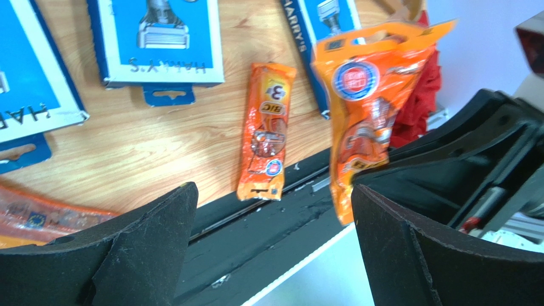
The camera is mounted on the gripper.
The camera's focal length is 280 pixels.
Question: If the left and right halves of the photo were swapped, would the smaller blue box at (x=157, y=37) end up in the left half?
Answer: no

Question: To hold on to the smaller blue box at (x=157, y=37) with a single half-width crop, which side should I cut away, right or left?
Answer: right

